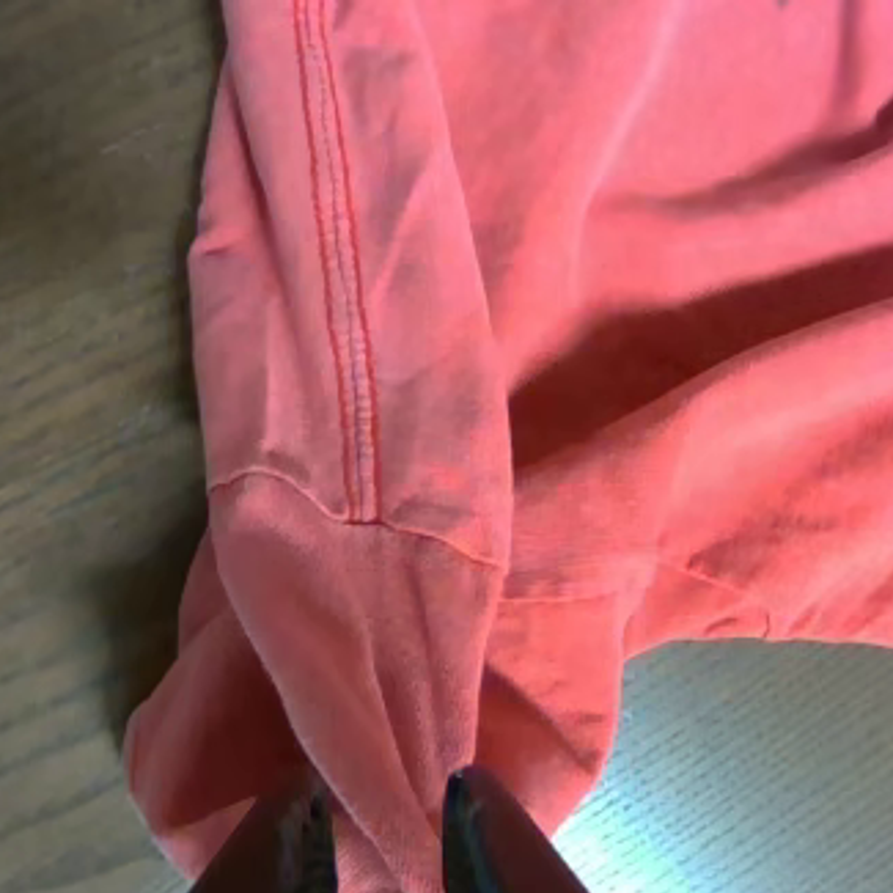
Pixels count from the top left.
wrist camera vertical offset from the gripper axis to the coral fabric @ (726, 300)
(in inches) Tell me briefly.
The coral fabric is 0.6 inches up.
Sideways move to line up with the coral fabric, please. (in inches) Tell me briefly.
I'd say 3.5 inches to the right.
would 10 inches of forward travel leave the gripper short of the coral fabric
nope
